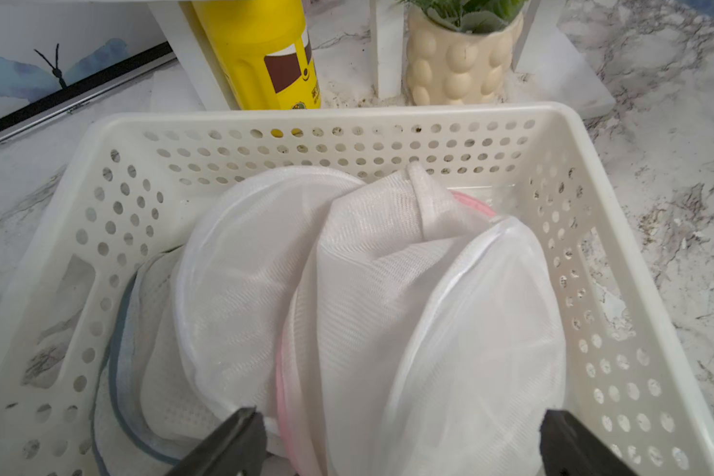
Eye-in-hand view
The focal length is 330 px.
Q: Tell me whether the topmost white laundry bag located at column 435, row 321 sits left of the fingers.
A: Nope.
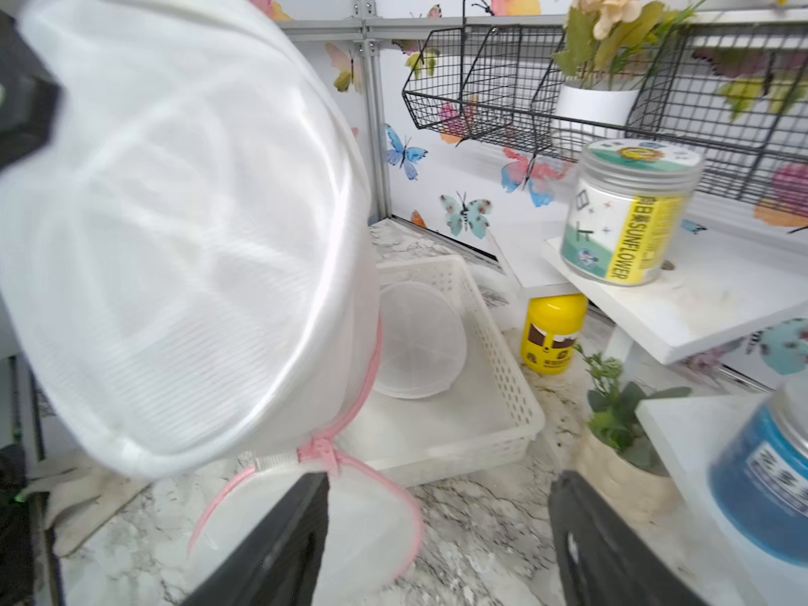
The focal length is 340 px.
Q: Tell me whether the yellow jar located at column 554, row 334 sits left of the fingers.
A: Nope.
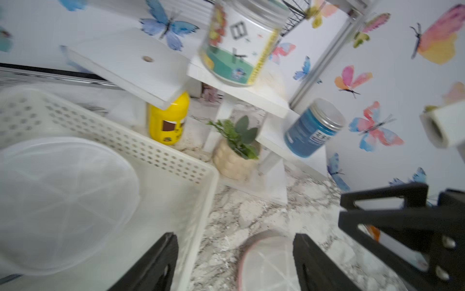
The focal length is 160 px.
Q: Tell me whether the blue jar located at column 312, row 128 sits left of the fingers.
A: Nope.
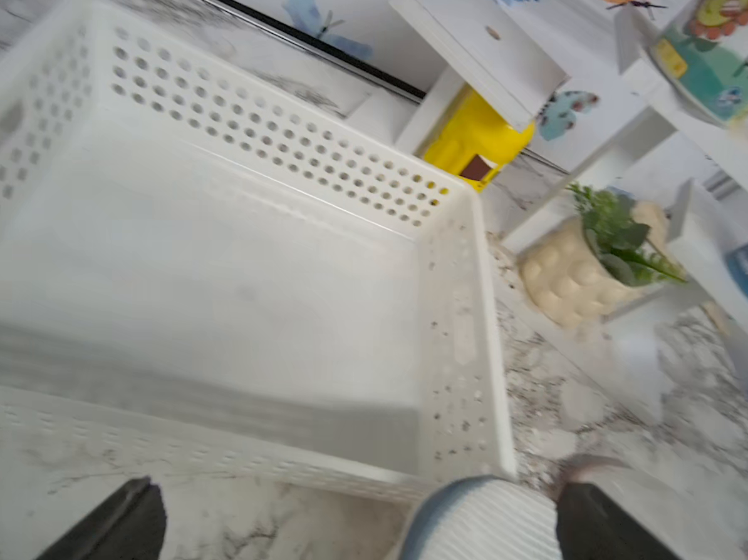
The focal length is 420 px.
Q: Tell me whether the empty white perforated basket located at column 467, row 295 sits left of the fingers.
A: Nope.
